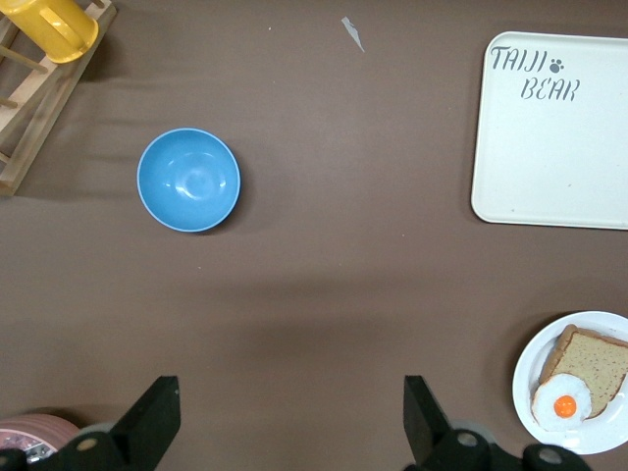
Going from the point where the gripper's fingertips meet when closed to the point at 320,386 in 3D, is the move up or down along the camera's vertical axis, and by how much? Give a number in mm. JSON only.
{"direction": "down", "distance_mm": 159}

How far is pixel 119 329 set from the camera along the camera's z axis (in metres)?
0.564

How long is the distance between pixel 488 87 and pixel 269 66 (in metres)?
0.312

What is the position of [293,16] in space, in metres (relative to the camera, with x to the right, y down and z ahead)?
(-0.032, -0.313, 0.527)

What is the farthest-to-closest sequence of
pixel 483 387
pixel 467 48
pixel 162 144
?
pixel 483 387
pixel 467 48
pixel 162 144

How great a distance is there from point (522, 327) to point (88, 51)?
2.407 feet

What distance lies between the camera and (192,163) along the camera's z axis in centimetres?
53.0

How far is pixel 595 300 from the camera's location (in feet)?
1.870

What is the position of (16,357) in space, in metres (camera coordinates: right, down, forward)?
(-0.452, 0.177, 0.567)

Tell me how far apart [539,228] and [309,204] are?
13.42 inches

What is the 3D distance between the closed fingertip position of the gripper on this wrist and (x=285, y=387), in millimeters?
442

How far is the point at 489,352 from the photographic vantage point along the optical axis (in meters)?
0.575

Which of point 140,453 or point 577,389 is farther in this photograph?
point 577,389

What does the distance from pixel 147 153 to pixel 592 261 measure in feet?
2.139

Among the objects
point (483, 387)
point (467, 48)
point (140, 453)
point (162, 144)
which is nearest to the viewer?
point (140, 453)

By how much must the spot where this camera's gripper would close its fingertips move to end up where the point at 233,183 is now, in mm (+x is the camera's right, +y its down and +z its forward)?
(-106, -141, 361)

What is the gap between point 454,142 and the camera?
1.790 feet

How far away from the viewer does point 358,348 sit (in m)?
0.571

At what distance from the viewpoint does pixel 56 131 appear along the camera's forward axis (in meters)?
0.536

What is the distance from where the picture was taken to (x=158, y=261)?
555 millimetres

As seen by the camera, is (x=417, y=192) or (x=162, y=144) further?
(x=417, y=192)

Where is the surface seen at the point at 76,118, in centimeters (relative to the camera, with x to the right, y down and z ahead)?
(-34.2, -17.3, 53.5)

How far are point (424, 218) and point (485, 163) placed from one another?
0.118 m

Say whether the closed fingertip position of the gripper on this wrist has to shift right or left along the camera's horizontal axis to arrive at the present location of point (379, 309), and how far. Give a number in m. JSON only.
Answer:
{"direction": "right", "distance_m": 0.103}

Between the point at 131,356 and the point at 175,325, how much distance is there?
8.3 centimetres

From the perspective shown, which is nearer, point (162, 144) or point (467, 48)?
point (162, 144)

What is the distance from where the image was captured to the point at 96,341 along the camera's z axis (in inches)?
22.25
